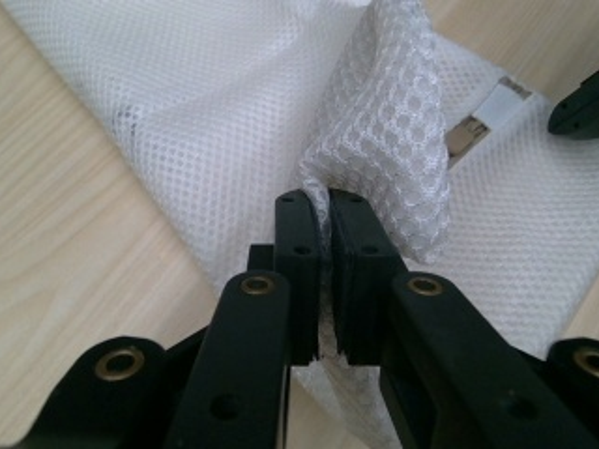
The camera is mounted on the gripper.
(1) Does the point at [568, 217] lie beyond 0.3 m of the camera? Answer yes or no.
Solution: no
(2) Looking at this photo, is the point at [214, 318] or the point at [291, 412] farther from where the picture was taken?
Solution: The point at [291, 412] is further away.
(3) What distance separates the point at [38, 163] from the camera?
Solution: The camera is 0.196 m from the point at [38, 163].
